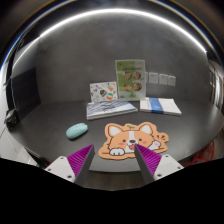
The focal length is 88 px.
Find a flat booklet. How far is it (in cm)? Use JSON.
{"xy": [110, 108], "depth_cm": 54.6}
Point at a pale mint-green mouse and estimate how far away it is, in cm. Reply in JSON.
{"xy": [77, 130], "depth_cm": 33.9}
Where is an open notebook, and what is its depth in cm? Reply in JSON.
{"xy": [161, 105], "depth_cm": 53.4}
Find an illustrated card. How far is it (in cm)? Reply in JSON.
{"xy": [130, 76], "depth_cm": 58.0}
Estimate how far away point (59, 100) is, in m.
0.763
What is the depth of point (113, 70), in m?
0.635
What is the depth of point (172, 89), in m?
0.666
